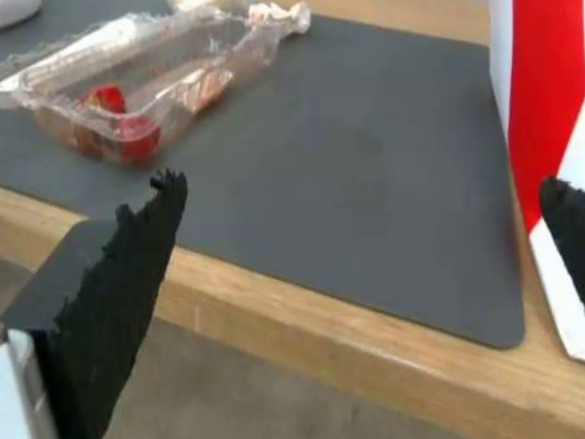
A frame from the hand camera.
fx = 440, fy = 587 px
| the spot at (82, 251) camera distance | 0.094 meters |
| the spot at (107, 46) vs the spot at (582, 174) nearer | the spot at (582, 174) |
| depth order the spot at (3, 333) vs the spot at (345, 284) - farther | the spot at (345, 284) |
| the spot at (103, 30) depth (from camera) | 0.413 meters |
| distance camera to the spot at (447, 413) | 0.201 meters |
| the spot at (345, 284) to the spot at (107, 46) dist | 0.249 meters |
